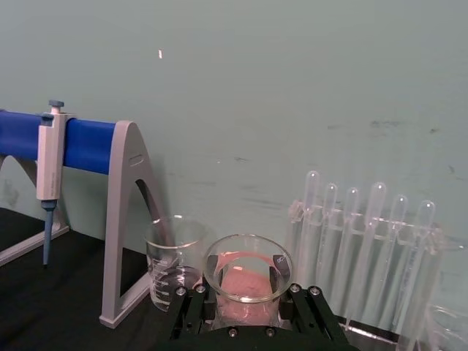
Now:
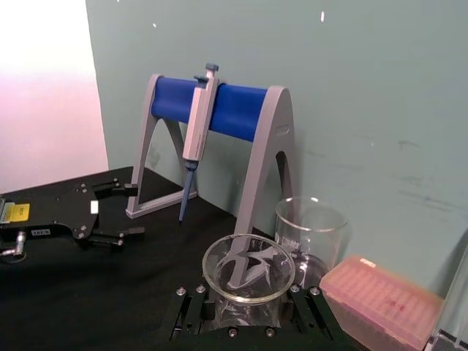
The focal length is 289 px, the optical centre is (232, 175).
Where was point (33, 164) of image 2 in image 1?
out of view
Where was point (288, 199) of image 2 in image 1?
[155, 221]
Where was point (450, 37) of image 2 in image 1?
[254, 77]
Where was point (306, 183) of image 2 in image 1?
[172, 202]
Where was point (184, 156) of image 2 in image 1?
[38, 197]
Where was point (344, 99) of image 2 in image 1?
[190, 126]
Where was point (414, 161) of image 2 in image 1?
[250, 173]
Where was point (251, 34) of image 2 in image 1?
[99, 66]
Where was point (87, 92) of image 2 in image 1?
out of view
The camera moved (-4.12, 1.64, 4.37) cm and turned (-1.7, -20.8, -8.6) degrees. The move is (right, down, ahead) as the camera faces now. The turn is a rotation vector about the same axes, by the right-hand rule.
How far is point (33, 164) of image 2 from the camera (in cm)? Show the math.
Match in image 1: out of view, so can't triangulate
Depth ≈ 92.8 cm
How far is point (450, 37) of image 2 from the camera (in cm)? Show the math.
Match in image 1: (254, 77)
Lens distortion: small
Corrected for the turn = (254, 77) rotated by (1.7, 20.8, 8.6) degrees = (386, 69)
Shift in x = 386 − 450 = -64 px
Pixels from centre = 386 − 232 = 154 px
Depth = (focal length × move right − pixels from centre × move ahead) ÷ shift = (289 × (-4.12) − 154 × 4.37) ÷ (-64) = (-1190.68 − 672.98) ÷ (-64) = -1863.66 ÷ (-64) = 29.1 cm
